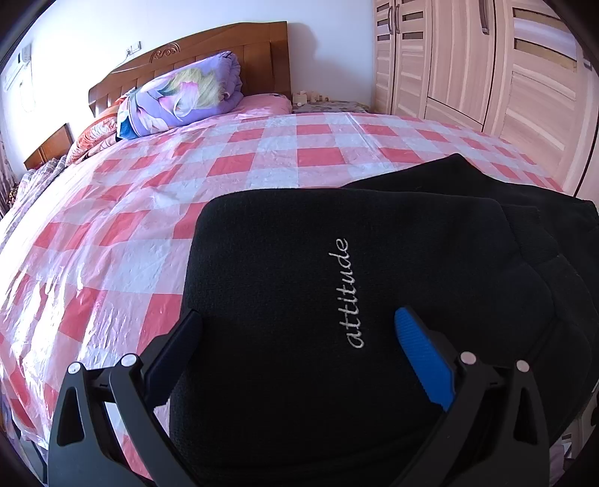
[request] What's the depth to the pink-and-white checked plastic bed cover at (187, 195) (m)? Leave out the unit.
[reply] 0.237
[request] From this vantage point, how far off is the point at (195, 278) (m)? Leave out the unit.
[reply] 0.116
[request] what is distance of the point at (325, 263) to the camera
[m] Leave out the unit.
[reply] 0.119
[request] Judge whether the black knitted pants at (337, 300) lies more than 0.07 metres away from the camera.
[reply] yep
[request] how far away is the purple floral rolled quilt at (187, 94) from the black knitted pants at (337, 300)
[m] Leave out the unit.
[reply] 1.155
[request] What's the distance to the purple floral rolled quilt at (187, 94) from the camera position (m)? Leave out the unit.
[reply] 0.818
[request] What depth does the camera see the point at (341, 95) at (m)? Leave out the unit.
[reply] 1.440
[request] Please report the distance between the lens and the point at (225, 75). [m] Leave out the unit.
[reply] 0.864
